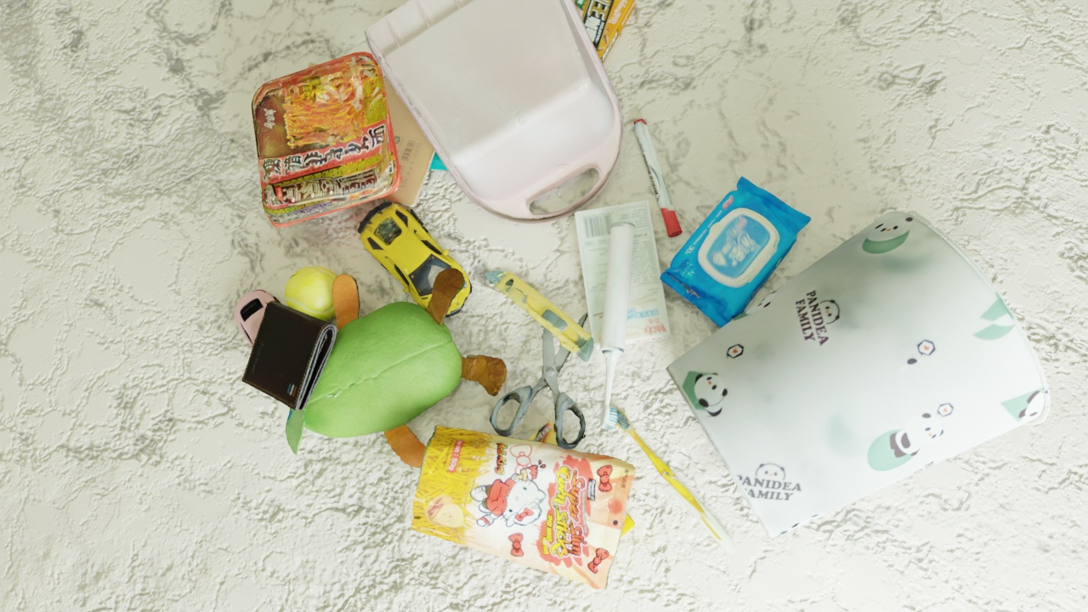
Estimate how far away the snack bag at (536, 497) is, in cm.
77.8
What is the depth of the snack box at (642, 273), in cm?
86.1
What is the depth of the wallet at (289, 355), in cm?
83.4
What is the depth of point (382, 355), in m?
0.80
